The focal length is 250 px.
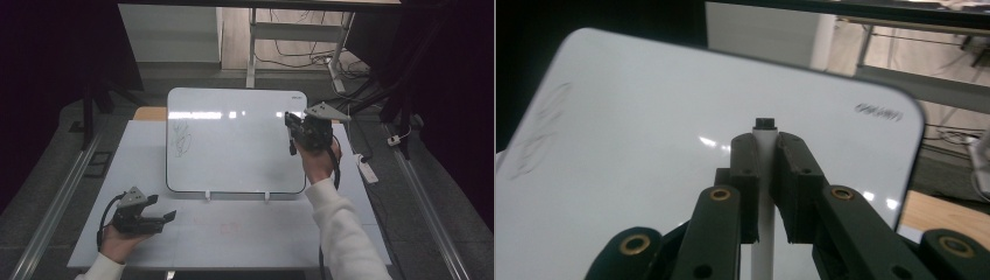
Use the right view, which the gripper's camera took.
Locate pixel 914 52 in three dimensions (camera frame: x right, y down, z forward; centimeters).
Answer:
(155.0, -77.9, 226.1)

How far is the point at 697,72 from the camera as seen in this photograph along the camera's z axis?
24.0cm

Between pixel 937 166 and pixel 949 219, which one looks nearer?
pixel 949 219

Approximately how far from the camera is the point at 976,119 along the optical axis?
175.8 centimetres

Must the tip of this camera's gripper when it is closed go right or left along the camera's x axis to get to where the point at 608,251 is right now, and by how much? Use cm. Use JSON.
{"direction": "left", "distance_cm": 3.7}

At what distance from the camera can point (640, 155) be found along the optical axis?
235 millimetres

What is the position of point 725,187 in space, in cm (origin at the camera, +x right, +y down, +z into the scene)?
(-0.5, 1.4, 7.4)

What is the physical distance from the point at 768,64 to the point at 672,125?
0.336 ft

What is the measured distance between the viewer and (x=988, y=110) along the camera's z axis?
4.540 feet

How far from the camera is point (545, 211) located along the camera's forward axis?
254 millimetres

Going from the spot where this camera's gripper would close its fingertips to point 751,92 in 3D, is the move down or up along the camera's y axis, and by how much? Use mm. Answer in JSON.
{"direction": "up", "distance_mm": 46}

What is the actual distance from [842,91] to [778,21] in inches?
55.59

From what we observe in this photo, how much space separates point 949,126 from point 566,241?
2.16m

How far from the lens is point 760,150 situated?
106 millimetres

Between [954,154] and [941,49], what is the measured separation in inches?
51.24

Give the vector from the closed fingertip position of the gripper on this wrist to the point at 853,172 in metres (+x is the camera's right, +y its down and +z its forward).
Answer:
(0.068, 0.017, 0.063)

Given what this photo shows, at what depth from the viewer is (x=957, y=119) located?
5.783ft

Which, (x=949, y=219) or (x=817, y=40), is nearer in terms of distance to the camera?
(x=949, y=219)

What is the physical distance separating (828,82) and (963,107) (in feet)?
5.61

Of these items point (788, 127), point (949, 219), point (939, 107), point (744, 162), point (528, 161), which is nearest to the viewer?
point (744, 162)

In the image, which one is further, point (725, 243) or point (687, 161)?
point (687, 161)

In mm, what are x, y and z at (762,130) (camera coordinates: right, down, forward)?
(8, -4, 106)

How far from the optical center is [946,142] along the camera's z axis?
5.256 feet

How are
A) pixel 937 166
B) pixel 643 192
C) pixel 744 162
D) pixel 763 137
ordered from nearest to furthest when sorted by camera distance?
pixel 744 162, pixel 763 137, pixel 643 192, pixel 937 166

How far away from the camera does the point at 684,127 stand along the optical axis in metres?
0.23

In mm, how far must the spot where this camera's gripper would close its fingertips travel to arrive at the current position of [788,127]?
91

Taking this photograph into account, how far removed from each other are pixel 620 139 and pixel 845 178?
0.21 m
